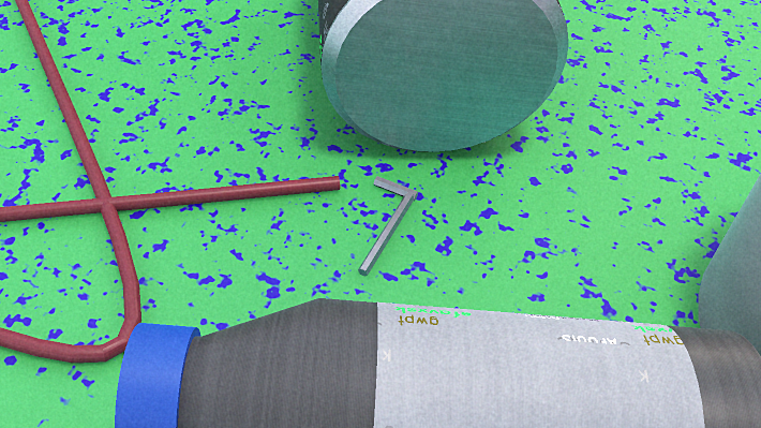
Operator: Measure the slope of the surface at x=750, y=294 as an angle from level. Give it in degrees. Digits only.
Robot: 90
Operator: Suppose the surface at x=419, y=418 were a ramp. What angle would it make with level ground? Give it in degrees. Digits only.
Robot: 29
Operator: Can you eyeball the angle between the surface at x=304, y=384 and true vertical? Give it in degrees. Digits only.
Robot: 62
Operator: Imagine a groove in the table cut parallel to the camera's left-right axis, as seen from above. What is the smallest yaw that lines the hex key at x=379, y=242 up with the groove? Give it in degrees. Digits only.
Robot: 65
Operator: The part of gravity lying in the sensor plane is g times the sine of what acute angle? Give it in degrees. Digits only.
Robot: 42
